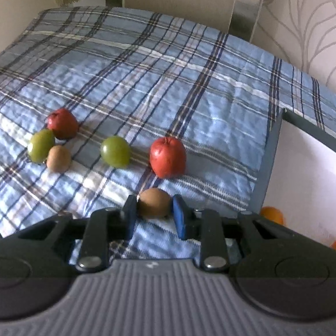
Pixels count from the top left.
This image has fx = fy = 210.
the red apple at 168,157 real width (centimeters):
3.1
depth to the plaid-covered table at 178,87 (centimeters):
26.3
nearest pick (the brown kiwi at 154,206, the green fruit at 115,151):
brown kiwi
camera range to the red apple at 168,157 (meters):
0.166
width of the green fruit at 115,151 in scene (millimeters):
28
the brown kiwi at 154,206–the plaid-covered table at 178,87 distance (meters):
0.175
